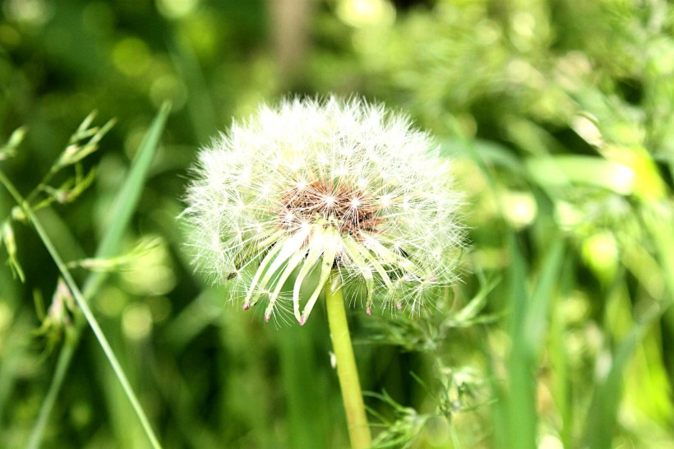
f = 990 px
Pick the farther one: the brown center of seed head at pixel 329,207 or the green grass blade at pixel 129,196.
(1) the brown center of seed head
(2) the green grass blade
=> 2
